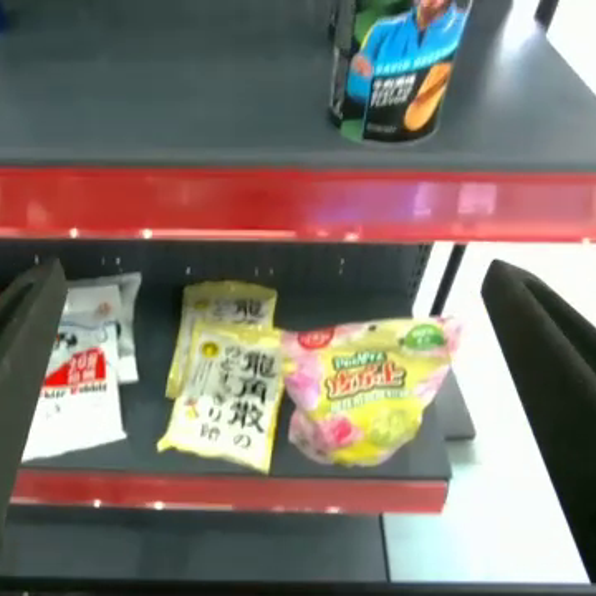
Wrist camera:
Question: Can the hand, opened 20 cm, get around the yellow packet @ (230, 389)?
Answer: yes

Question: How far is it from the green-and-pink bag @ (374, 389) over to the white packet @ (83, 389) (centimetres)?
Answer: 34.9 cm

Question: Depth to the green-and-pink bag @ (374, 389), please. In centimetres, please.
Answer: 57.2 cm

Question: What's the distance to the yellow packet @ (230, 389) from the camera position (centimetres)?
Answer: 68.3 cm

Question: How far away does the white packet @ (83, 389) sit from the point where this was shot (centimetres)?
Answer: 67.4 cm

